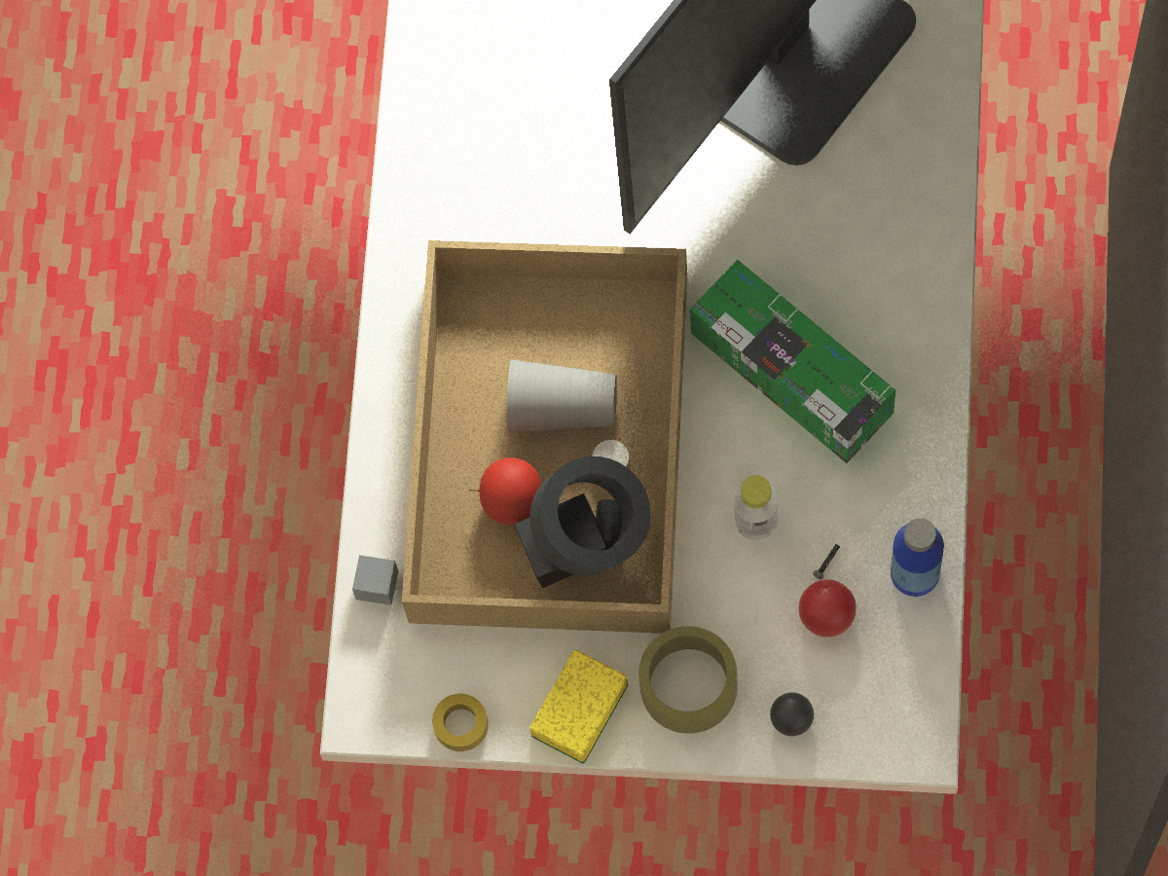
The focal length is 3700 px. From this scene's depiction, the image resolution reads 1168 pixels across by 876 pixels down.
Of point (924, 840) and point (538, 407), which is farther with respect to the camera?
point (924, 840)

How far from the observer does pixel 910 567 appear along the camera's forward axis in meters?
3.58

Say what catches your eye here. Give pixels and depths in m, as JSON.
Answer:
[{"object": "bolt", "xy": [825, 563], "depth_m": 3.673}]

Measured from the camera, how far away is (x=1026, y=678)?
14.288 feet

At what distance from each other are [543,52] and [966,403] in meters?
0.58

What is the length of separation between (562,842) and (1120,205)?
0.99 m

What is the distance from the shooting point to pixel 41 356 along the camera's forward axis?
454.7 cm

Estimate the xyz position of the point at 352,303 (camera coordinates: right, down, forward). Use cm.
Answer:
(-28.4, -16.6, 455.0)

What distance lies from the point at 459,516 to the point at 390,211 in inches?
13.43

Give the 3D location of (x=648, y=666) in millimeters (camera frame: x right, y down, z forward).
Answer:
(63, 222, 3604)

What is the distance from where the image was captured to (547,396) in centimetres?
367.5

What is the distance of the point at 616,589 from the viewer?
3.68m

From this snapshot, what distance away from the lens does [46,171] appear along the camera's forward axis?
15.182ft

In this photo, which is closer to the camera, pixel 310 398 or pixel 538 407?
pixel 538 407

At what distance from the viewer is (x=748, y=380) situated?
3742 millimetres

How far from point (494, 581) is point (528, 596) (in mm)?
37

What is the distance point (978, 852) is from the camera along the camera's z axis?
14.076 ft
